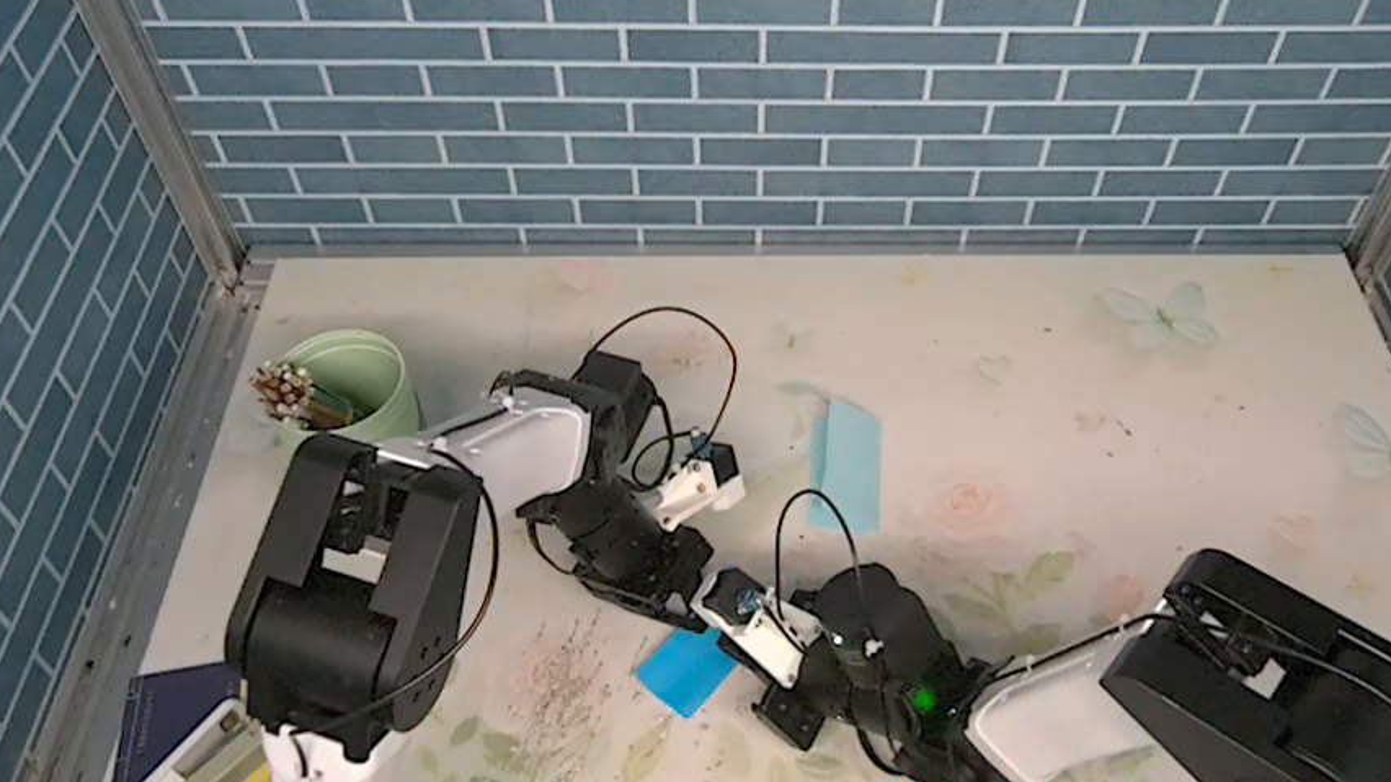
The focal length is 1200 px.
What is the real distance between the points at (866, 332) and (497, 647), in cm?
46.4
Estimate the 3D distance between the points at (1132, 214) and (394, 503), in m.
0.884
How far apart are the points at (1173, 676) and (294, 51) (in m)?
0.914
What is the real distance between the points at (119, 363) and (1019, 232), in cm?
87.7
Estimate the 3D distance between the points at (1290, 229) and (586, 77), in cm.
74.4
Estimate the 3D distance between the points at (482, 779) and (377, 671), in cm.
37.1
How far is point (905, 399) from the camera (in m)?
1.109
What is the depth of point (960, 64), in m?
1.092
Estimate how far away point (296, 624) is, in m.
0.566
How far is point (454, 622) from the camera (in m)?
0.597
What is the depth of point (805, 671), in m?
0.846
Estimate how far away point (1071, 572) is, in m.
1.003
